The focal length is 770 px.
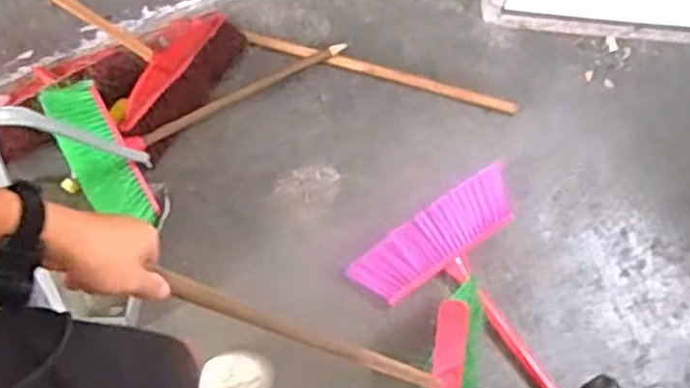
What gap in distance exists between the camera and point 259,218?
1554 millimetres

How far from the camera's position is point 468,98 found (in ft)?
5.285

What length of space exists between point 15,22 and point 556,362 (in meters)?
1.203

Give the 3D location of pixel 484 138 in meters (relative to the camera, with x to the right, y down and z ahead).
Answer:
(0.282, -0.114, 1.587)

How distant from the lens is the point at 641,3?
158.6 cm

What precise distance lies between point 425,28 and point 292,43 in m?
0.293

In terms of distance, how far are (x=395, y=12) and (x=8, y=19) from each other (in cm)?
79.5

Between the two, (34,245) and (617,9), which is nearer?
(34,245)

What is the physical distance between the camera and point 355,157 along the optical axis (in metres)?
1.560

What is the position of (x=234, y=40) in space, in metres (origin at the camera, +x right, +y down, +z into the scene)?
(-0.223, -0.308, 1.533)

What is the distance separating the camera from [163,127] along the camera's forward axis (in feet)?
5.024

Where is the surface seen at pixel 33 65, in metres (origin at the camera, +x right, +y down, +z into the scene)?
(-0.660, -0.270, 1.579)

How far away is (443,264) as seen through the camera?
1.462m

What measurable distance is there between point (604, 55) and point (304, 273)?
0.795 m

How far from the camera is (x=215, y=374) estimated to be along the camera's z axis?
1.366 m

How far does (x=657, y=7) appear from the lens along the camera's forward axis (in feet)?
5.229

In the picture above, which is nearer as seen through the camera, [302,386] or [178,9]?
[302,386]

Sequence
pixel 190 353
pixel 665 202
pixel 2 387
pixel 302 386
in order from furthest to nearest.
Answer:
pixel 665 202, pixel 302 386, pixel 190 353, pixel 2 387

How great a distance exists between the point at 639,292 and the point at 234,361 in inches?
31.08

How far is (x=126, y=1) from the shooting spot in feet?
5.002

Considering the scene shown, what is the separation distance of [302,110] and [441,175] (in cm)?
31.4

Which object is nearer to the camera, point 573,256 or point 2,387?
point 2,387

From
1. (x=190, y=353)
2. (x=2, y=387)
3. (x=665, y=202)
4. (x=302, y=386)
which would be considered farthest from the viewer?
(x=665, y=202)
